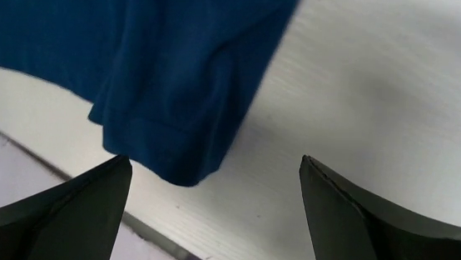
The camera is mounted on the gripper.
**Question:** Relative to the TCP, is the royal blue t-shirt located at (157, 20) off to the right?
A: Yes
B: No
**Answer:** B

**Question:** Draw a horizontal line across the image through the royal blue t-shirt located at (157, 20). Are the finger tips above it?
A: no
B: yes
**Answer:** A

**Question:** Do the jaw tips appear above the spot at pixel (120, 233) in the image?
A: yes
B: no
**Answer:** A

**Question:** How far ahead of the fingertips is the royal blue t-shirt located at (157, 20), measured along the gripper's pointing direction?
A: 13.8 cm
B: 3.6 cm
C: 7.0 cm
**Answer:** C

